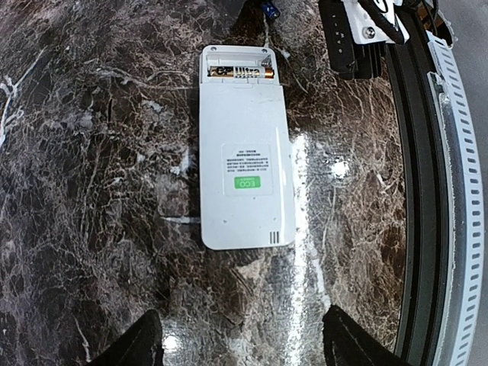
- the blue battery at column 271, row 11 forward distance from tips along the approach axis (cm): 16.6
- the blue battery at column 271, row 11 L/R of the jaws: right
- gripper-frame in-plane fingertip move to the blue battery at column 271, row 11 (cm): right 2.5, up 14.4
